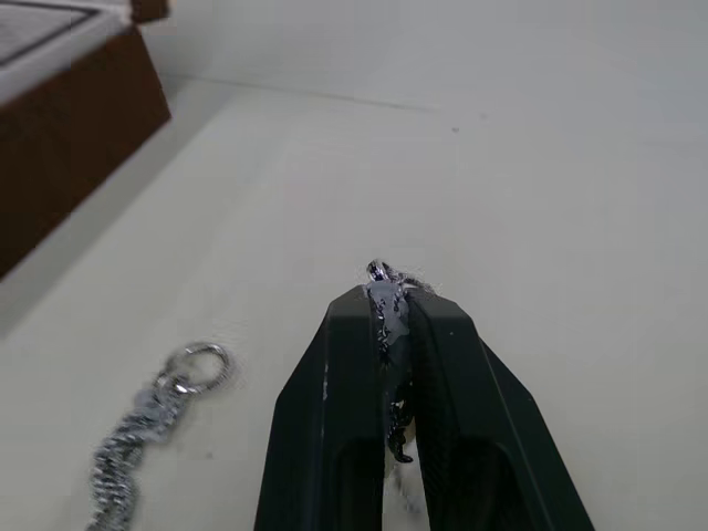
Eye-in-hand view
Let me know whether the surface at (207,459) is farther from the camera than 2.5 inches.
Yes

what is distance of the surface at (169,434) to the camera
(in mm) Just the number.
120

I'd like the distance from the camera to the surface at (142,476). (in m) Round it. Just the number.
0.11

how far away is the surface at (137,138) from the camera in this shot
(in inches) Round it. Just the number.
9

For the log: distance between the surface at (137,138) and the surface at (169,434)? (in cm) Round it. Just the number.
16

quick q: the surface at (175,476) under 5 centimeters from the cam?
No

